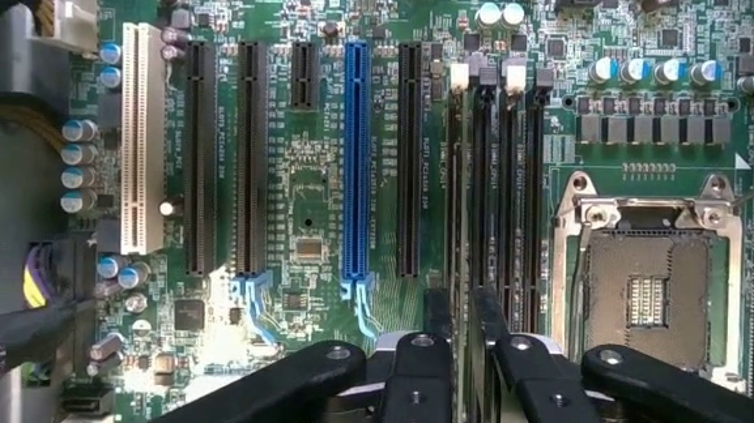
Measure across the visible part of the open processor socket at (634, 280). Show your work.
Real size: about 7.6 cm
Edge pixels: (553, 279), (740, 282)
Apparent size = sqrt((740 - 553)^2 + (282 - 279)^2) = 187 px
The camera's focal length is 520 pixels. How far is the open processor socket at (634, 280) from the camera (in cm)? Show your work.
Distance = focal length * real size / apparent size = 520 * 7.6 / 187 = 21.1 cm
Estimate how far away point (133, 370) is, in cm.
20.0
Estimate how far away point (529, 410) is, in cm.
8.5
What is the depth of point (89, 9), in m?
0.192
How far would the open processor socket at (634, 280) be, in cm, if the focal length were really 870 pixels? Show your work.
Distance = focal length * real size / apparent size = 870 * 7.6 / 187 = 35.4 cm
